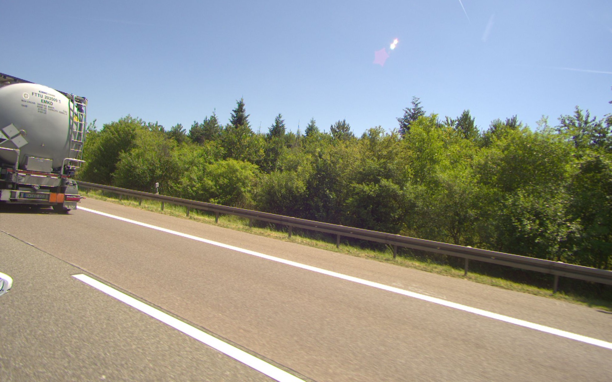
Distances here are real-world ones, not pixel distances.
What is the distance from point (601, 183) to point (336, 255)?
30.2 feet

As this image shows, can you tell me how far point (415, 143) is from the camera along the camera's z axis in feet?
44.7

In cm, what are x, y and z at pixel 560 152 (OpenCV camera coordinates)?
(897, -161, 1116)

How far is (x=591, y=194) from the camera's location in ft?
32.3

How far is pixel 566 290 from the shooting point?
32.5ft

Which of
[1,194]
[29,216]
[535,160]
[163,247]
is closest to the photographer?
[163,247]

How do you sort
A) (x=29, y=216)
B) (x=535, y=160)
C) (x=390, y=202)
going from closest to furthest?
(x=29, y=216)
(x=535, y=160)
(x=390, y=202)

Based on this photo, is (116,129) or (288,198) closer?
(288,198)

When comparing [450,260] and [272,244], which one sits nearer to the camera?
[272,244]

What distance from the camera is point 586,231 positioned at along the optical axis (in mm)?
9726

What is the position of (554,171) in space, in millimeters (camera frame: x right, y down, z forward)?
(8960, -997, 11413)

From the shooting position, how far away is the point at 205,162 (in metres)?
22.2

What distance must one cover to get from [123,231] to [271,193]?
7.59 meters

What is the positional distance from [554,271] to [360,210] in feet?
21.4

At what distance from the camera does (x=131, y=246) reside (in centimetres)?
707

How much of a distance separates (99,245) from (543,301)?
9481mm

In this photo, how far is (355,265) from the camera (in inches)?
324

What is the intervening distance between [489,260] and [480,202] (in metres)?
4.77

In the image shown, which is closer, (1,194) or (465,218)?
(1,194)

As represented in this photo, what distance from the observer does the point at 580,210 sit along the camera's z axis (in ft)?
36.0

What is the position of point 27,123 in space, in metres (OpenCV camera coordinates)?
(-7.53, -1.97, 8.46)

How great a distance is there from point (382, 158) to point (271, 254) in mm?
7906

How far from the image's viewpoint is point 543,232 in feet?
33.1
